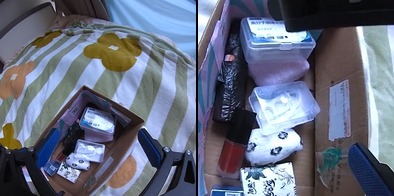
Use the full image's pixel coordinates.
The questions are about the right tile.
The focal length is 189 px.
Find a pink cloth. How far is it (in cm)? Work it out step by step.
Location: (279, 74)
Opposite edges: (250, 75), (309, 67)
Span in pixels = √((309 - 250)² + (75 - 67)²) = 60 px
Real span ≈ 8.3 cm
Distance from the camera = focal length × real span / span in pixels = 189 × 8.3 / 60 = 26.1 cm
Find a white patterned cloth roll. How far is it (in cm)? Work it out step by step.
Location: (273, 147)
Opposite edges: (274, 133), (274, 163)
Span in pixels = 163 - 133 = 30 px
Real span ≈ 3.5 cm
Distance from the camera = focal length × real span / span in pixels = 189 × 3.5 / 30 = 22.1 cm
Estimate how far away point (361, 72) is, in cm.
18.4
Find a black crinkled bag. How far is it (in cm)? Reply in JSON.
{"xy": [231, 83], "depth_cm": 23.1}
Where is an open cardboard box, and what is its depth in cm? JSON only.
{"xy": [340, 116], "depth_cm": 20.7}
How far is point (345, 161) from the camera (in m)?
0.184
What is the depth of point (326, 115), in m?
0.230
